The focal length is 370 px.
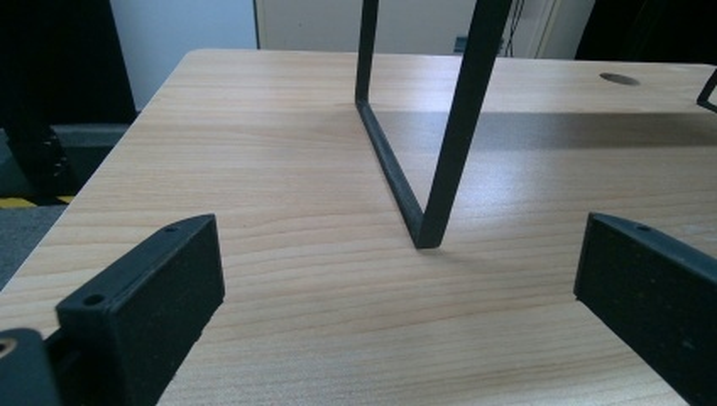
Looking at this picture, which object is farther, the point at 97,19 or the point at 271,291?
the point at 97,19

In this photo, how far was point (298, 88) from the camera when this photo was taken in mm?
361

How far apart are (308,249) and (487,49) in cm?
11.6

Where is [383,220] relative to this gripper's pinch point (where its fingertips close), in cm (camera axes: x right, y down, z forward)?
(0.4, 0.4, 9.0)

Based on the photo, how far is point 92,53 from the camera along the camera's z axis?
1217 mm

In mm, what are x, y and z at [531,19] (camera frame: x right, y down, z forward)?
(729, -761, 1512)

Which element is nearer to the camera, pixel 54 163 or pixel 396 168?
pixel 396 168

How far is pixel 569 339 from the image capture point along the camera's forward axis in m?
0.148

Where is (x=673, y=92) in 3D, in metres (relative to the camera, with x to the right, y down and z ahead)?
(0.392, -0.136, 0.449)

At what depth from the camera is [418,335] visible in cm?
14.5

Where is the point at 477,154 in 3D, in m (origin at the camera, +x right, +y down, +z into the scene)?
(0.091, -0.036, 0.274)

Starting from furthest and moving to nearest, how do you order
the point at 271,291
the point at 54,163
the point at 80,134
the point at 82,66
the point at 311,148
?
the point at 80,134
the point at 82,66
the point at 54,163
the point at 311,148
the point at 271,291

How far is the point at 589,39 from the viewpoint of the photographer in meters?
1.355

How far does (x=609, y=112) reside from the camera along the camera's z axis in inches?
14.74

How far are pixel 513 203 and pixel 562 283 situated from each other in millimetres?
64

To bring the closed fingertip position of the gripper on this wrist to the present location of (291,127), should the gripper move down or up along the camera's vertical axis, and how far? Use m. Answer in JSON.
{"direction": "up", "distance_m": 0.065}

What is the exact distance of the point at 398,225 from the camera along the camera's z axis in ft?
0.655

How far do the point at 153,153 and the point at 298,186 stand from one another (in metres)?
0.105

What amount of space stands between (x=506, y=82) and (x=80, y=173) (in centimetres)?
131.6

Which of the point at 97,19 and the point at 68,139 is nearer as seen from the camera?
the point at 97,19

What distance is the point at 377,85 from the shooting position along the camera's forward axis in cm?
38.9

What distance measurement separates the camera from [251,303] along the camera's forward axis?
0.152m

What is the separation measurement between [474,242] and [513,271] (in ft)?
0.079

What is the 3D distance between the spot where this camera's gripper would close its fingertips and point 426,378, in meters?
0.061

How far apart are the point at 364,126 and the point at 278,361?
0.210 metres

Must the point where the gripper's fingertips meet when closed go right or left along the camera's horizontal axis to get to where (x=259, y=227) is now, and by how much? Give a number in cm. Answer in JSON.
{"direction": "left", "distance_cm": 6.1}

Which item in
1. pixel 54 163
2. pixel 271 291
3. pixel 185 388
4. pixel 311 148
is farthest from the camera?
pixel 54 163
